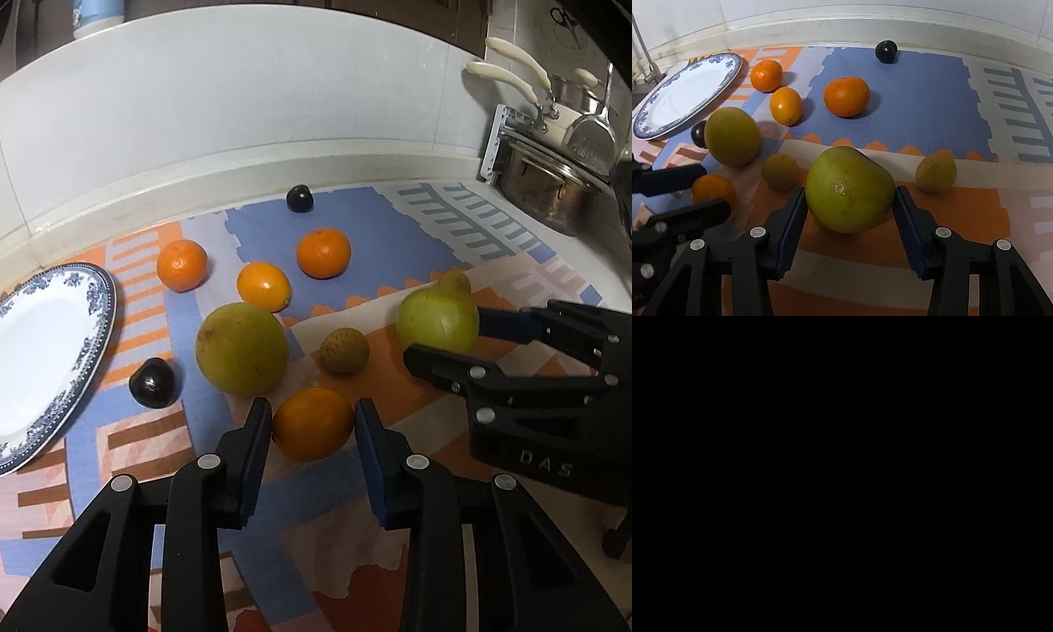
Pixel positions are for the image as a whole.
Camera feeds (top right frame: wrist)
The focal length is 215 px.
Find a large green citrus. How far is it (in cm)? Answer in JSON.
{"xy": [849, 189], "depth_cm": 9.5}
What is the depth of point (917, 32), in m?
0.28
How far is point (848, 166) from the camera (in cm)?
10.3
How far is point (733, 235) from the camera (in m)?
0.12
